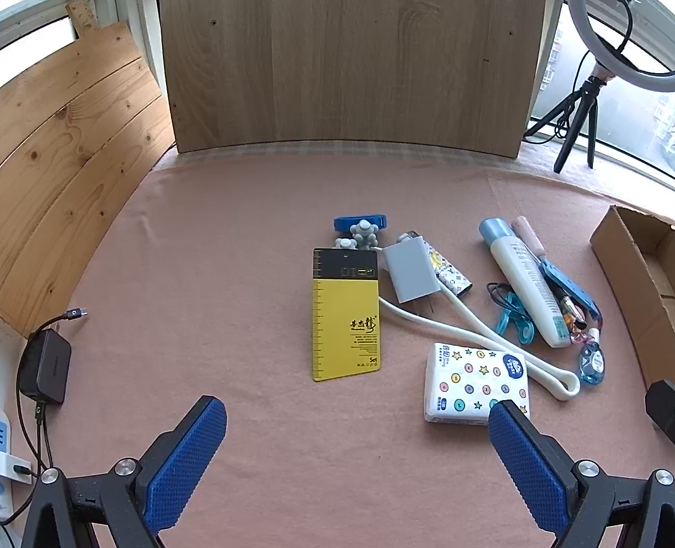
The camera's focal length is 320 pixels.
> Report the depth value at the point at (214, 324).
25.8 centimeters.
> Report the depth value at the point at (278, 343).
24.5 centimeters.
> Report the depth value at the point at (314, 189).
36.8 centimeters.
> Report the depth value at the point at (333, 355).
22.8 centimeters.
> Report the depth value at the point at (378, 421).
20.4 centimeters.
> Report the depth value at the point at (342, 334).
23.2 centimeters.
